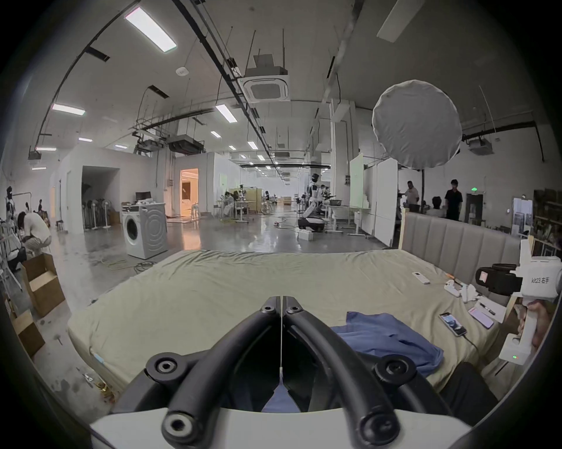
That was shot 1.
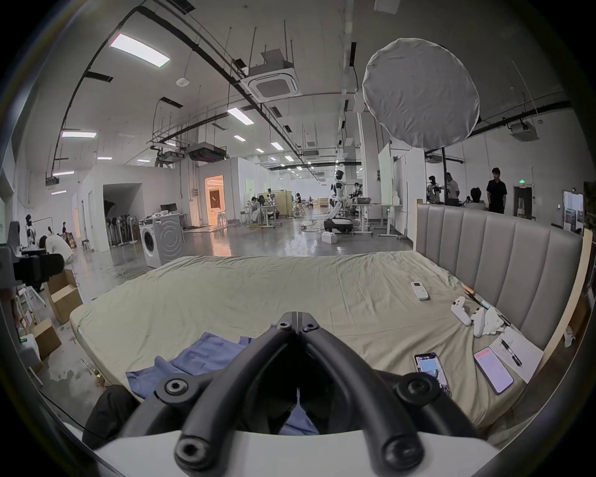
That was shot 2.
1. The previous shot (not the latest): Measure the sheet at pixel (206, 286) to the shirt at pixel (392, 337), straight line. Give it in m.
Around 0.82 m
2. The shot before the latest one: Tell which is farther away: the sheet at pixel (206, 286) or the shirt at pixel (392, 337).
The sheet
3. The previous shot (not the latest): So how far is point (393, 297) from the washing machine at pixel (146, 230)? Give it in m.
Around 2.88 m
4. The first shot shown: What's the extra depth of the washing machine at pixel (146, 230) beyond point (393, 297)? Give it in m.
Around 1.35 m
